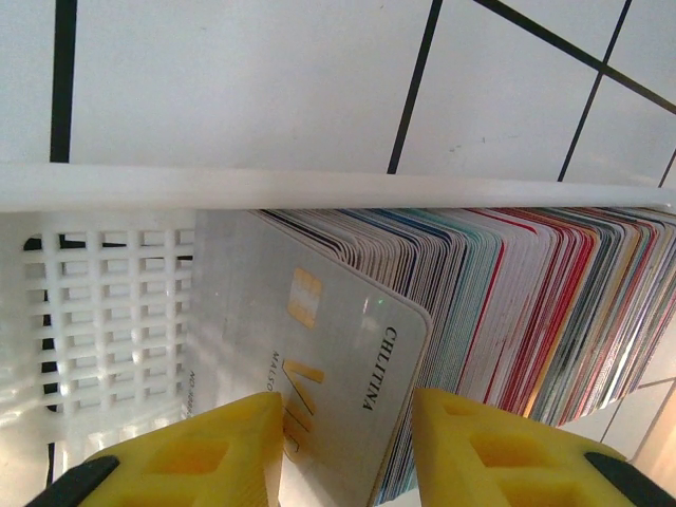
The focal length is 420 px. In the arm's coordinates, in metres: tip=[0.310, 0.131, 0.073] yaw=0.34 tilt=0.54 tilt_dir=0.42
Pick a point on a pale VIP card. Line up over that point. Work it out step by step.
Pale VIP card: at (287, 321)
Where the gripper would land: (252, 300)
Offset right in the picture ≈ -0.009 m (measured in the arm's xy plane; from this camera angle, the point appears right of the landing spot)
Offset up in the picture ≈ 0.025 m (measured in the arm's xy plane; from this camera angle, the point appears below the landing spot)
Picture right, in the arm's axes = (cos(yaw), sin(yaw)) = (cos(0.34), sin(0.34)) = (0.943, 0.333)
Picture up, in the arm's axes = (-sin(yaw), cos(yaw)) = (-0.333, 0.943)
Move = offset right × picture right + offset up × picture up = -0.009 × (0.943, 0.333) + 0.025 × (-0.333, 0.943) = (-0.017, 0.021) m
New position = tip + move = (0.310, 0.131) + (-0.017, 0.021) = (0.293, 0.152) m
Distance to move = √((-0.017)² + 0.021²) = 0.027 m
Lined up already (within 0.02 m)? 0.027 ≥ 0.02, so no
